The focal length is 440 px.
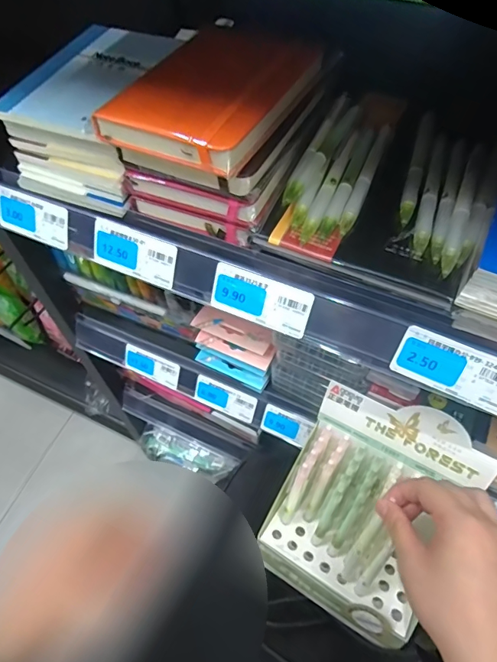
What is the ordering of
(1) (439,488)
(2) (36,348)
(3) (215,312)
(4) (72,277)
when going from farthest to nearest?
(2) (36,348)
(4) (72,277)
(3) (215,312)
(1) (439,488)

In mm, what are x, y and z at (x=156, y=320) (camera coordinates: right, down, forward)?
(-112, -13, 536)

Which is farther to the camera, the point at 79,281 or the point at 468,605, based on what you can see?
the point at 79,281

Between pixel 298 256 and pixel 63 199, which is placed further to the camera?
pixel 63 199

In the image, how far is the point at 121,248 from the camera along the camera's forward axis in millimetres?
374

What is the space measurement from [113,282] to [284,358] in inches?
8.65

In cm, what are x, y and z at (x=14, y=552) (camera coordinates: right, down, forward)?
(-61.7, 58.4, 116.1)

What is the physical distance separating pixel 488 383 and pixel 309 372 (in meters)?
0.19

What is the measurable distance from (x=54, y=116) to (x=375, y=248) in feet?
0.85

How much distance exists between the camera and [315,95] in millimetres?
333

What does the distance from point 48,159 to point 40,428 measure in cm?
106.6

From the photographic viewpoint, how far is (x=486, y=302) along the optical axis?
0.26m

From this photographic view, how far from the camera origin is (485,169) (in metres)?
0.32

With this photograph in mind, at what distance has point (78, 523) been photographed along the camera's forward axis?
4.118 feet

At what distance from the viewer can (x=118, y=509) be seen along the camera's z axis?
4.230 ft

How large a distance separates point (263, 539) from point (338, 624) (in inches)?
4.30

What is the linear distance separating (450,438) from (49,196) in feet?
1.35

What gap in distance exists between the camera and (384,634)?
0.41 m

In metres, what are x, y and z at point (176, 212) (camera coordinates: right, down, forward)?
(-0.057, -0.094, 0.349)

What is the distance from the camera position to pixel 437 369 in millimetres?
308

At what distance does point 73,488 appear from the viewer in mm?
1238

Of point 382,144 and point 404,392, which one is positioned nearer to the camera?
point 382,144

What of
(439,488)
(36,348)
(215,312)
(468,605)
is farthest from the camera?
(36,348)
